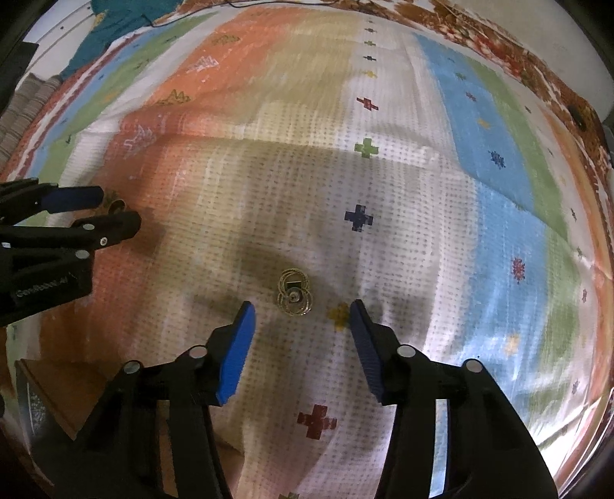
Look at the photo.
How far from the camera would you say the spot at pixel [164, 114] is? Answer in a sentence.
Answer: The camera is 6.2 inches from the spot at pixel [164, 114].
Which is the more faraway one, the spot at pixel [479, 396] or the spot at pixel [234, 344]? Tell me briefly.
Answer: Probably the spot at pixel [234, 344].
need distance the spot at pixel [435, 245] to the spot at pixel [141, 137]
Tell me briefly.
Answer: approx 9.8 inches
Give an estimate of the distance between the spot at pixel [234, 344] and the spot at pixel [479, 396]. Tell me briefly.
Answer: Best guess: 3.6 inches.
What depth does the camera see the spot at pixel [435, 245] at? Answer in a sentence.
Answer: I'd estimate 5.1 inches.
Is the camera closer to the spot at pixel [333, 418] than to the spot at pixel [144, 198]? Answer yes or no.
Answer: yes
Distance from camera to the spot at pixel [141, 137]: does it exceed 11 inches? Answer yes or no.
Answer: no
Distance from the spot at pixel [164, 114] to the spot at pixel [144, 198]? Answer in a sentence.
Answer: My estimate is 3.4 inches.
